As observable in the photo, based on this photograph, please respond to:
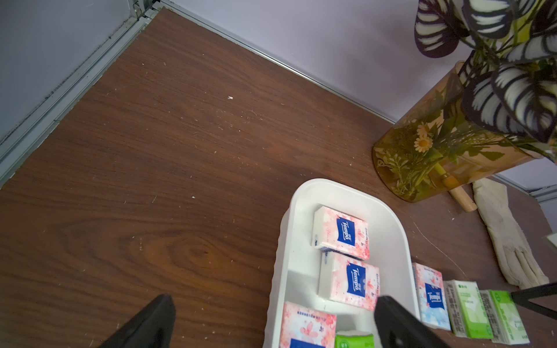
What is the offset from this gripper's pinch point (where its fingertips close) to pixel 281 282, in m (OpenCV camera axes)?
(0.003, 0.030, 0.087)

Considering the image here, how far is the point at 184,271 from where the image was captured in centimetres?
21.0

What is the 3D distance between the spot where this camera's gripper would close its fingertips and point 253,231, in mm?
161

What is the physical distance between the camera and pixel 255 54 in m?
0.404

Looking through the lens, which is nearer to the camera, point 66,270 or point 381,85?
point 66,270

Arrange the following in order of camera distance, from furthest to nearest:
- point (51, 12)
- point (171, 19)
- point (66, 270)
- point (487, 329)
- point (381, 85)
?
point (381, 85), point (171, 19), point (487, 329), point (51, 12), point (66, 270)

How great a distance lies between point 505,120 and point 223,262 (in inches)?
11.94

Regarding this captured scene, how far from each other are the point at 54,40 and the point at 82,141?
160mm

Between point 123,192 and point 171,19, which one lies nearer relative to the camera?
point 123,192

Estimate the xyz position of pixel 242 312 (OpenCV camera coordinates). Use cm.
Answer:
(-4.0, 12.5, 21.3)

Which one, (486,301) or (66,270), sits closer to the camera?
(66,270)

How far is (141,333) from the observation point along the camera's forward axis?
71 mm

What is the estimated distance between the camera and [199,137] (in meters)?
0.280

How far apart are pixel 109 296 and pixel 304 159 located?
0.288 m

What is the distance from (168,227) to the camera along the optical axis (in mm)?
221

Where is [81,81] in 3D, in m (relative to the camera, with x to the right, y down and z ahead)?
(-0.281, -0.145, 0.280)

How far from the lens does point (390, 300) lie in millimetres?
87

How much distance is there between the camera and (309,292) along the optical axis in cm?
24.5

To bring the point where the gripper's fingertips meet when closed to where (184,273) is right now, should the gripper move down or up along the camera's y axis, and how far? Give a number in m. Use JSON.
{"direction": "down", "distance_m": 0.034}

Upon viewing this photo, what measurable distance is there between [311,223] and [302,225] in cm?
1.5

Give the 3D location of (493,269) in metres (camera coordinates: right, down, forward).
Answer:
(0.441, 0.151, 0.398)

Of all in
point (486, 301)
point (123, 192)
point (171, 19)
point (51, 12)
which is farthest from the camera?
point (171, 19)

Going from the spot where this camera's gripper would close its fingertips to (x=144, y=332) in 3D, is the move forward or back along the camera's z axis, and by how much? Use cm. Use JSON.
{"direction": "back", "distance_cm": 2.3}

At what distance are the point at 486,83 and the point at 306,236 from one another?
23.9cm

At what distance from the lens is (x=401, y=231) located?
0.829 ft

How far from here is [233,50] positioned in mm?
387

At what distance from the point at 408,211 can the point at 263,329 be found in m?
0.328
